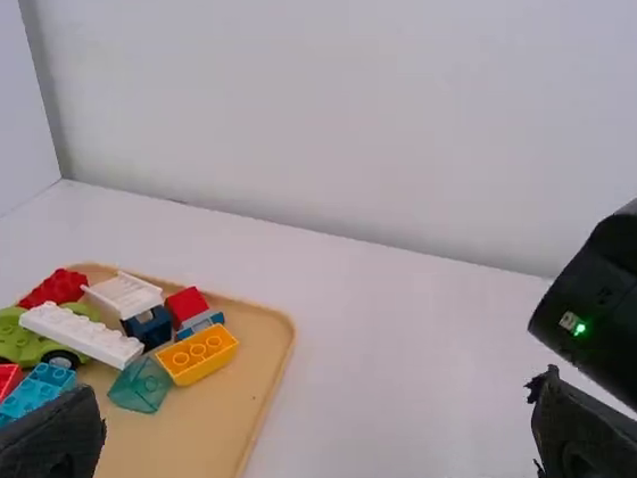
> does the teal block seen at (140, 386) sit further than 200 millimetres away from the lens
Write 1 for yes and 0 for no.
1
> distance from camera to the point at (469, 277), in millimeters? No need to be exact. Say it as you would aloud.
Five hundred fifty-nine millimetres.
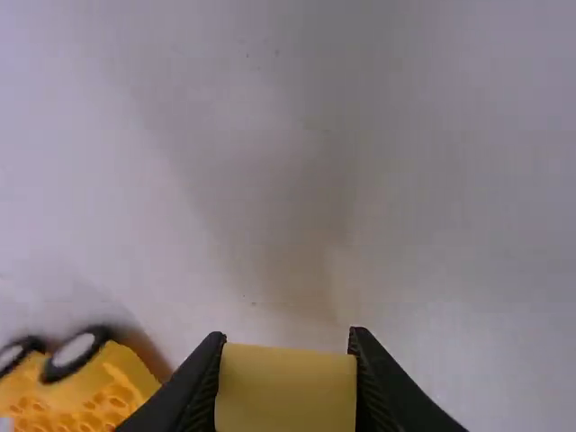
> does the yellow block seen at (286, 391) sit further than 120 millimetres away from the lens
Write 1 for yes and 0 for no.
0
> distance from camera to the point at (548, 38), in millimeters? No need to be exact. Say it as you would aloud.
Seventy-four millimetres.
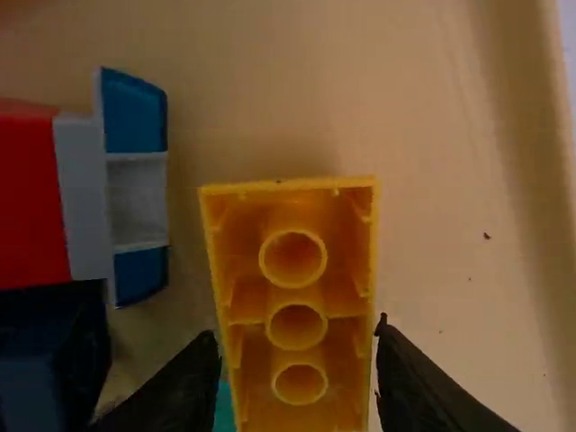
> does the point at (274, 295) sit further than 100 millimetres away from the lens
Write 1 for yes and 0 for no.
0
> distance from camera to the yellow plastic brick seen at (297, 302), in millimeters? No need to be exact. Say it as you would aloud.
Seventy-five millimetres.
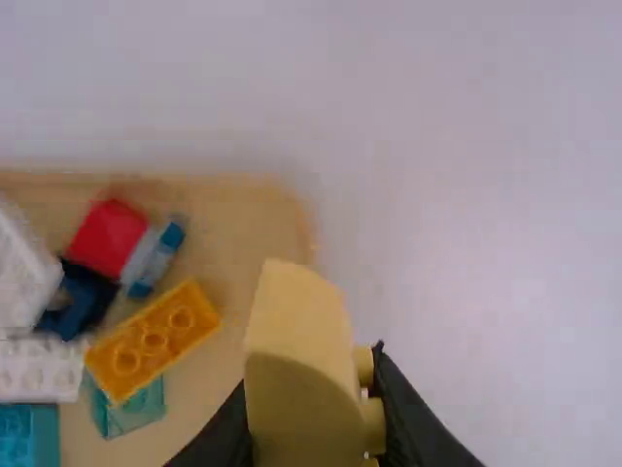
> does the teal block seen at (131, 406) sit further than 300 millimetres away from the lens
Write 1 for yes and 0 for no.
0
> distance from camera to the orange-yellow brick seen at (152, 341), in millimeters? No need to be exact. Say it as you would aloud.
One hundred ninety-seven millimetres.
